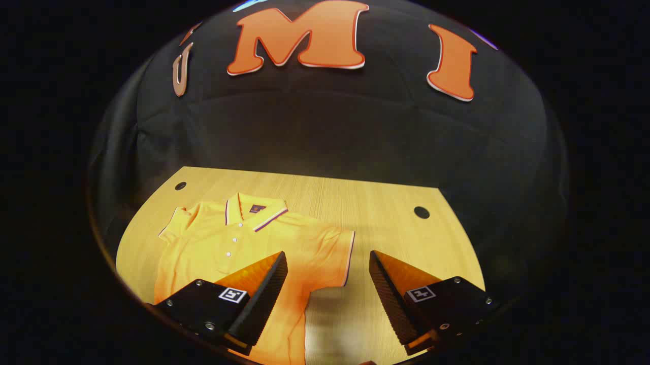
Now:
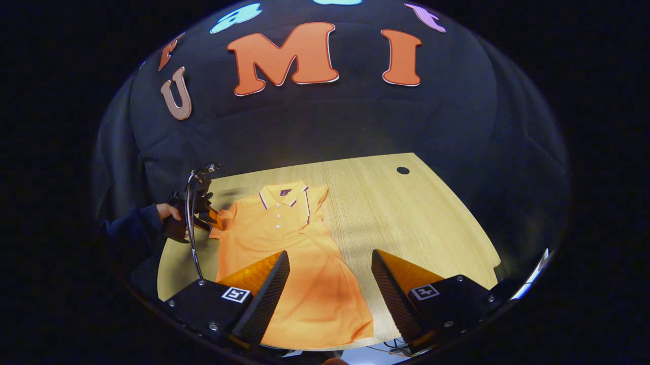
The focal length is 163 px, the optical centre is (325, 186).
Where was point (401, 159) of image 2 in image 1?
[422, 195]
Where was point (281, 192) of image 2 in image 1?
[252, 208]
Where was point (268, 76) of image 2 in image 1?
[269, 53]
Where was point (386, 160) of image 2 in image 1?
[403, 194]
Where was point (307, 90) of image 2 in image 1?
[317, 76]
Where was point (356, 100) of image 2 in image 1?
[384, 101]
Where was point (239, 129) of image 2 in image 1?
[228, 116]
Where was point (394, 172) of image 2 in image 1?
[410, 212]
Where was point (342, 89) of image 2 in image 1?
[367, 82]
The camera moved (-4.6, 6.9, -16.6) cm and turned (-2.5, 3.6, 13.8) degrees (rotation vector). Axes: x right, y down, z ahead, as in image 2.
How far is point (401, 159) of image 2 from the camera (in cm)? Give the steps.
Match in image 1: (422, 195)
Lens distortion: too large to triangulate
Estimated depth ≈ 66.4 cm
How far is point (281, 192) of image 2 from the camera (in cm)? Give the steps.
Match in image 1: (252, 208)
Lens distortion: too large to triangulate
Estimated depth ≈ 54.6 cm
